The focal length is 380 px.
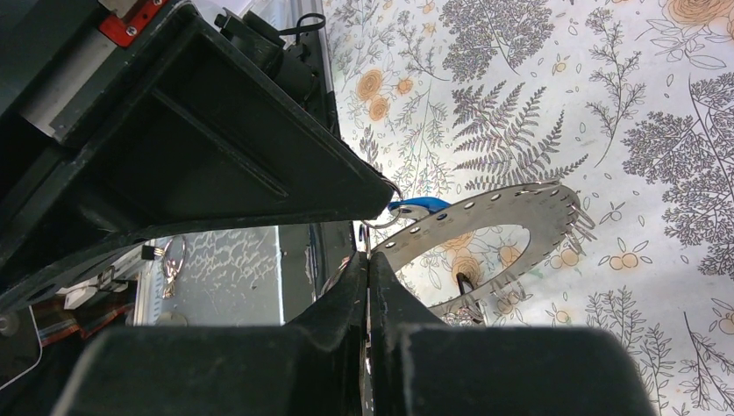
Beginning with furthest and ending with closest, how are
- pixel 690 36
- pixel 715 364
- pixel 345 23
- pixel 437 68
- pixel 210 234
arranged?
pixel 210 234, pixel 345 23, pixel 437 68, pixel 690 36, pixel 715 364

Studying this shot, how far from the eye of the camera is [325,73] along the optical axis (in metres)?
0.517

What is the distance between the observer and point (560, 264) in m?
0.275

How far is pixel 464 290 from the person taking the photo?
31.2 centimetres

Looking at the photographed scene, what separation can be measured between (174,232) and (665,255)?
0.278 metres

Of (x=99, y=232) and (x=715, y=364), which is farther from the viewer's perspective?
(x=715, y=364)

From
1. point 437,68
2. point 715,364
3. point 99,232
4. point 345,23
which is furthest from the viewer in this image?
point 345,23

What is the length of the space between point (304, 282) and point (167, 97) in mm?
358

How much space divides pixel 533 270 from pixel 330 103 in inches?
12.89

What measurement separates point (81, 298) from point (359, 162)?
1.074 meters

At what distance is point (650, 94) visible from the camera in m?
0.262

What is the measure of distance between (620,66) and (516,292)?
18.7 centimetres

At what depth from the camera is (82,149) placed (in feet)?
0.331

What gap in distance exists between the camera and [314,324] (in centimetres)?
7.6

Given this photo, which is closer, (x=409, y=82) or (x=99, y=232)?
(x=99, y=232)

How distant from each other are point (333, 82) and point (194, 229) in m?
0.422

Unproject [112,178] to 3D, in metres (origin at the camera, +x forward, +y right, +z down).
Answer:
(0.114, -0.077, -0.009)

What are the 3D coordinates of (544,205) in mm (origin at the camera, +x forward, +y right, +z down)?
(172, 81, -1)

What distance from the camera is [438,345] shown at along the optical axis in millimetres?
33

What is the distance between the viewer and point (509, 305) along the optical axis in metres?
0.292

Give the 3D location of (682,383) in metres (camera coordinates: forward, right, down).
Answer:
(0.217, 0.186, 0.103)

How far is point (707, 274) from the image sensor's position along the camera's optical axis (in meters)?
0.222

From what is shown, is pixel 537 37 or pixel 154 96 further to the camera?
pixel 537 37
